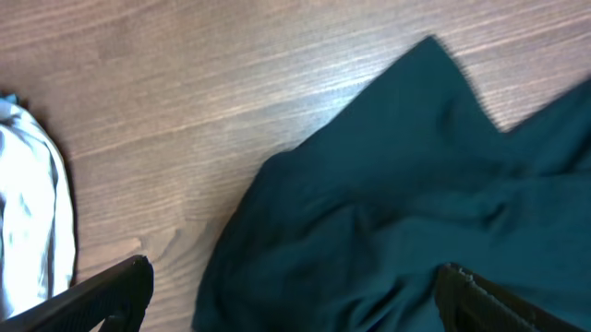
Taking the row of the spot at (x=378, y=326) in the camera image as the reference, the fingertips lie above it.
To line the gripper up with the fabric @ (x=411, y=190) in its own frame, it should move 10.3 cm right and 6.5 cm down.
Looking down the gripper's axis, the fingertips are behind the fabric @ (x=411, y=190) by 16.1 cm.
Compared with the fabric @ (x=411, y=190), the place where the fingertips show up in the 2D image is lower.
